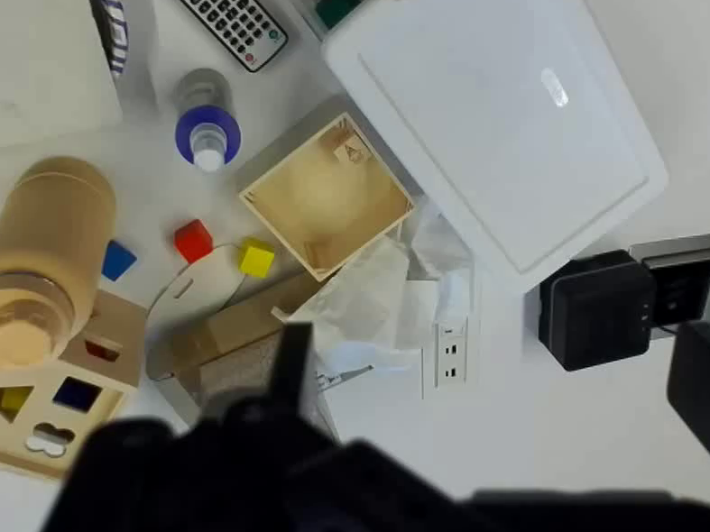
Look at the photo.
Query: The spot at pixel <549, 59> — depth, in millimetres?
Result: Roughly 572 millimetres.
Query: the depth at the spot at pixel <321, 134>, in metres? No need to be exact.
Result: Looks like 0.63 metres.
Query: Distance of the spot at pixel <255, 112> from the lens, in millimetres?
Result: The camera is 655 millimetres from the spot at pixel <255, 112>.
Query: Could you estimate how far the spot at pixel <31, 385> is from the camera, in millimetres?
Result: I'd estimate 617 millimetres.
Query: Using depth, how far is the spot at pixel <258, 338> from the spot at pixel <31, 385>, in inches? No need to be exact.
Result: It comes to 9 inches.
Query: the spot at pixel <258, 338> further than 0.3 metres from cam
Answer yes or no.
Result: yes
